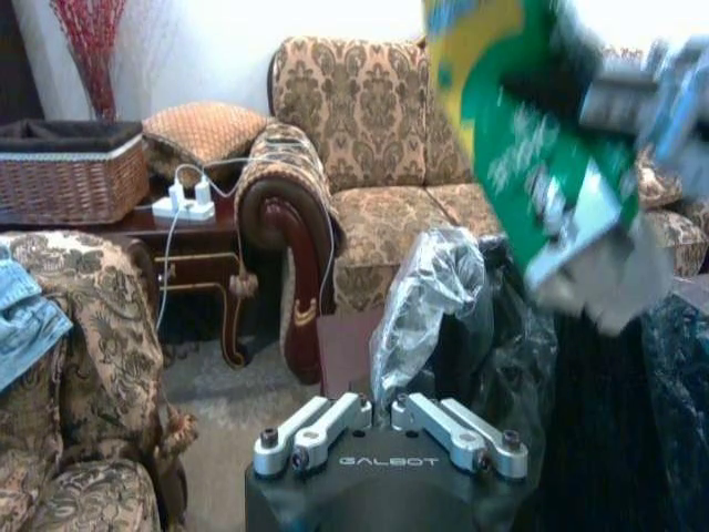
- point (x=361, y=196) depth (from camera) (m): 1.69
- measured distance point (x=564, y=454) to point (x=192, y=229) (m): 1.26
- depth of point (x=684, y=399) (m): 0.21
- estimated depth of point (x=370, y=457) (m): 0.13
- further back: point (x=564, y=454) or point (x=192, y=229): point (x=192, y=229)
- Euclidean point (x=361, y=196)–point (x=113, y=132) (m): 1.00
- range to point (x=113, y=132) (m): 1.32
